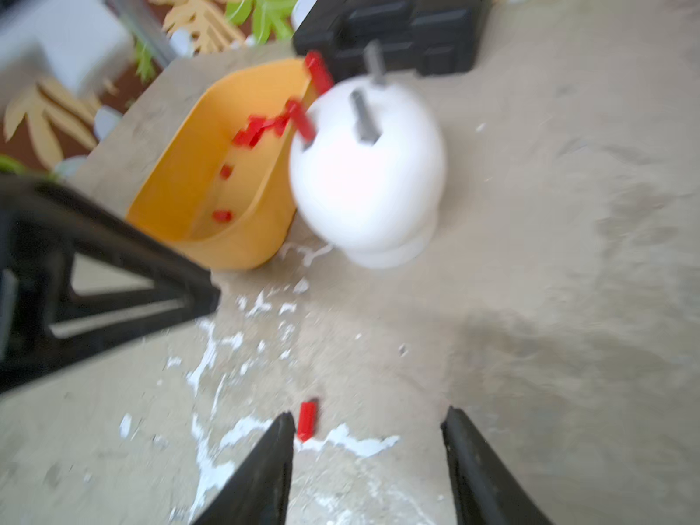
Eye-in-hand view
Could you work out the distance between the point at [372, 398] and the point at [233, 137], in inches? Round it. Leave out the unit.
15
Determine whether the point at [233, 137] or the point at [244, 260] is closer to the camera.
point at [244, 260]
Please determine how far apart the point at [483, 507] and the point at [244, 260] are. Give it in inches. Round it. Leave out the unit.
10
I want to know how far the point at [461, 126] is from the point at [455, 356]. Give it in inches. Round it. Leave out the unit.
9
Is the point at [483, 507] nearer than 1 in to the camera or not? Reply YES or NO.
NO.
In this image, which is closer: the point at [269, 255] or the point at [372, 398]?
point at [372, 398]
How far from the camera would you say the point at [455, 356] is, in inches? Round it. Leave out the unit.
8
